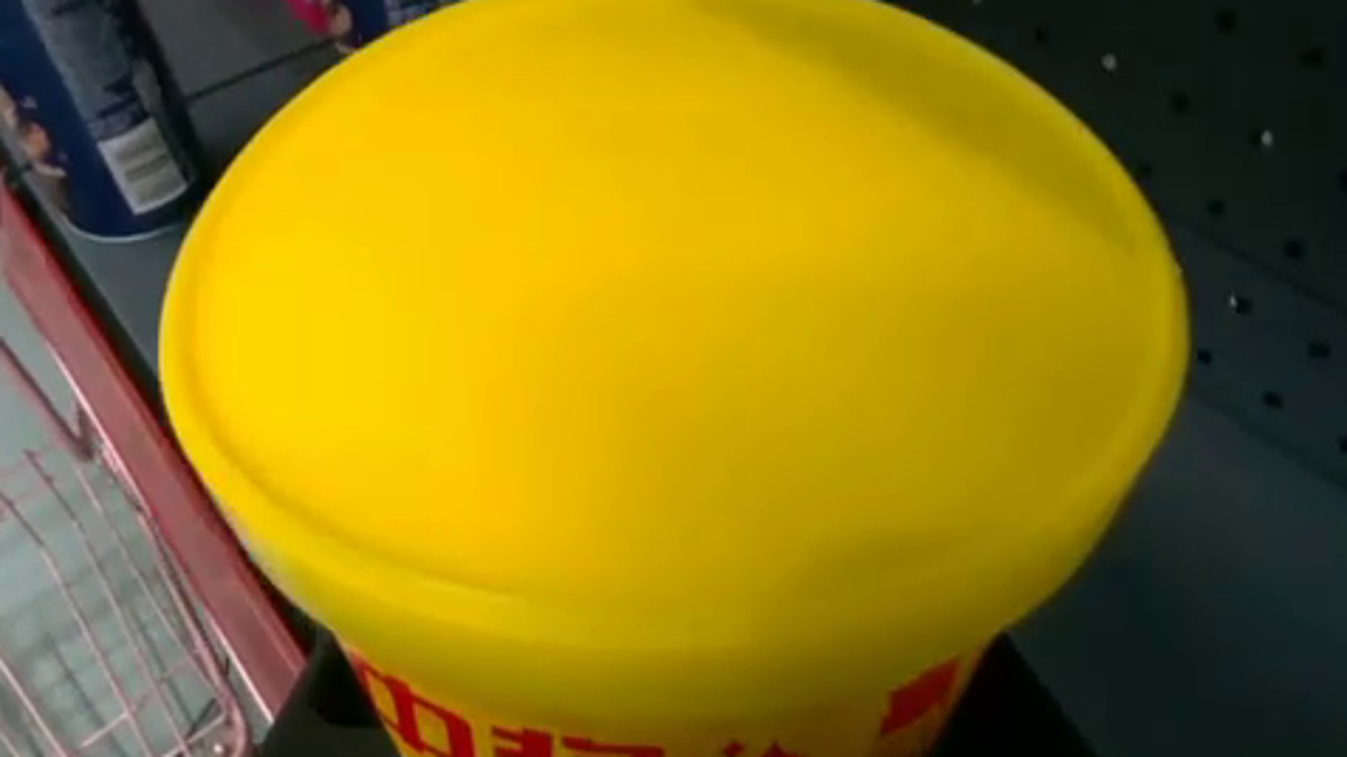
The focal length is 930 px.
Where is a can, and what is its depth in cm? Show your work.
Pixel: (52, 35)
Endpoints: (7, 124), (156, 49)
Size in pixels = sqrt((156 - 7)^2 + (124 - 49)^2) = 167 px
Real size: about 6.1 cm
Distance from the camera = focal length * real size / size in pixels = 930 * 6.1 / 167 = 34.0 cm
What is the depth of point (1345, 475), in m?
0.292
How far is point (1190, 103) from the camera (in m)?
0.273
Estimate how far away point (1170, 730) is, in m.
0.260
